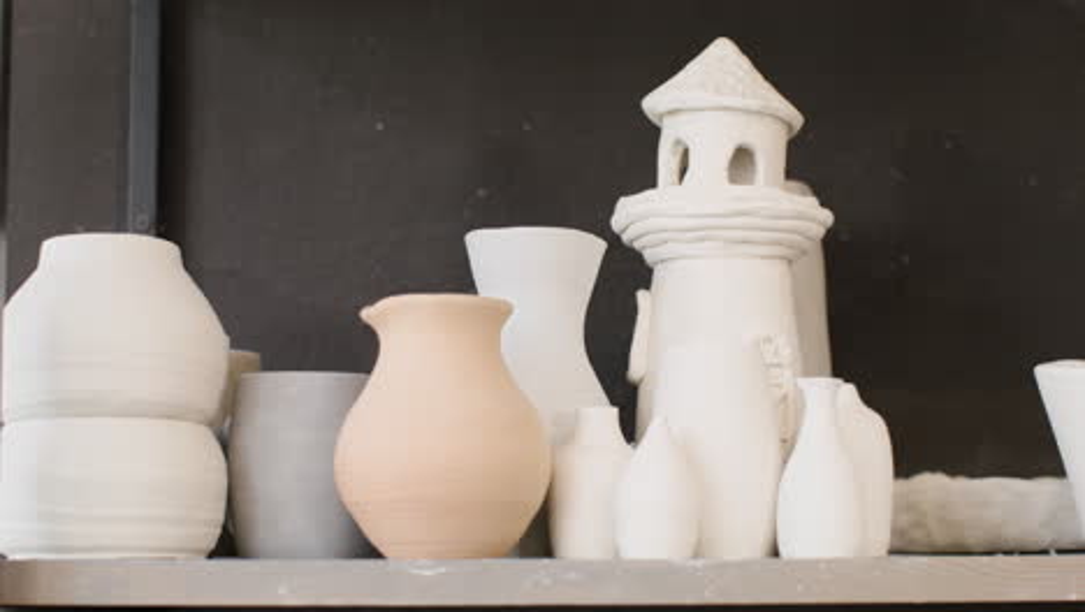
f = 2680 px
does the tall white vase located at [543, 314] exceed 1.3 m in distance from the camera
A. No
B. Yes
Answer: B.
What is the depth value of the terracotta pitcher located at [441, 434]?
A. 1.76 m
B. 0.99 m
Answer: A.
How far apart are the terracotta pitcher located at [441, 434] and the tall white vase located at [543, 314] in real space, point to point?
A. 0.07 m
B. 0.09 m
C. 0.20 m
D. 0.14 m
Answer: C.
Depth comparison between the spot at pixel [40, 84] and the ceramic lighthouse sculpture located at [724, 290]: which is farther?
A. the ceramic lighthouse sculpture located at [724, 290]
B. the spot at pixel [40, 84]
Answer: B.
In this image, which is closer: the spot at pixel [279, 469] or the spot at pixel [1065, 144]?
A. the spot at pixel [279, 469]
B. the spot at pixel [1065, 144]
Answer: A.
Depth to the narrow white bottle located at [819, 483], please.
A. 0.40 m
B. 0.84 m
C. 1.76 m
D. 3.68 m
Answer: C.
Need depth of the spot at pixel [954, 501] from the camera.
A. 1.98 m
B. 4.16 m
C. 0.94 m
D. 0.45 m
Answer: A.
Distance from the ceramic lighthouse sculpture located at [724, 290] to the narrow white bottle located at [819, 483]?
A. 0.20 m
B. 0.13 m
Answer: A.
